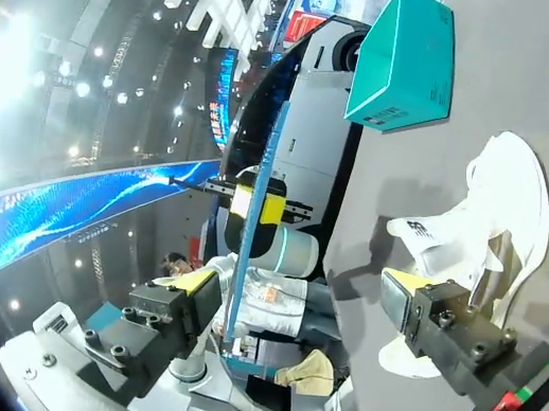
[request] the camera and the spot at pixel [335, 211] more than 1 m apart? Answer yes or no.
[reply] Yes.
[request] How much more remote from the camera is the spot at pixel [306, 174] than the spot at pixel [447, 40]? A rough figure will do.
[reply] 2.4 m.
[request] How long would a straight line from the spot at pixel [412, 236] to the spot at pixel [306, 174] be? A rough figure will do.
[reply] 2.5 m.
